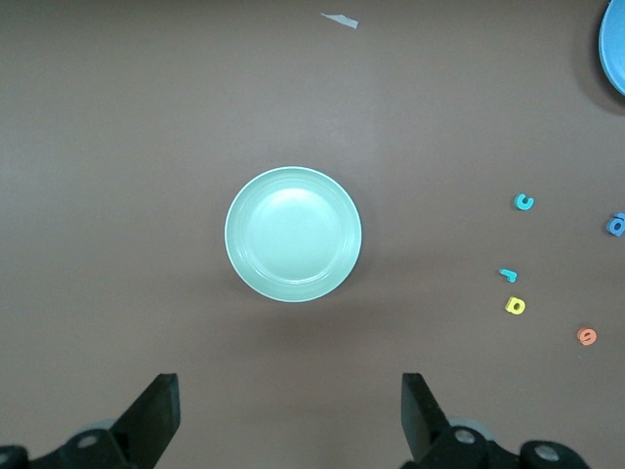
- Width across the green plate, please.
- 7.7 inches
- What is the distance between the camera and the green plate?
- 22.3 inches
